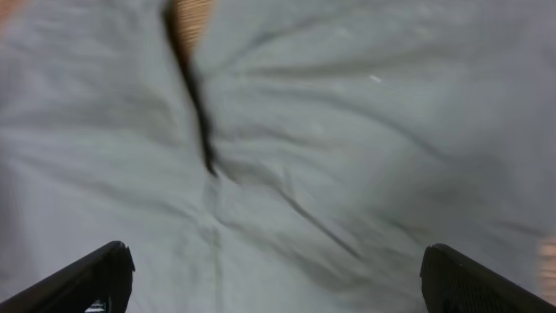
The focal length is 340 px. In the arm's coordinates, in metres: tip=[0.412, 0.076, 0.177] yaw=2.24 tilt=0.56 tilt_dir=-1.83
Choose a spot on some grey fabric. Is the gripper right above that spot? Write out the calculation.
Grey fabric: pixel (402, 63)
Going straight down, the gripper lands at: (360, 183)
Offset right in the picture ≈ 0.031 m
Offset up in the picture ≈ 0.092 m
Picture right, in the arm's axes = (cos(yaw), sin(yaw)) = (cos(2.24), sin(2.24)) = (-0.620, 0.784)
Picture up, in the arm's axes = (-sin(yaw), cos(yaw)) = (-0.784, -0.620)
Move = offset right × picture right + offset up × picture up = 0.031 × (-0.620, 0.784) + 0.092 × (-0.784, -0.620) = (-0.091, -0.033) m
Target = tip + move = (0.412, 0.076) + (-0.091, -0.033) = (0.321, 0.043) m
Distance to move = √((-0.091)² + (-0.033)²) = 0.097 m
Lined up (within 0.02 m)? 0.097 ≥ 0.02, so no
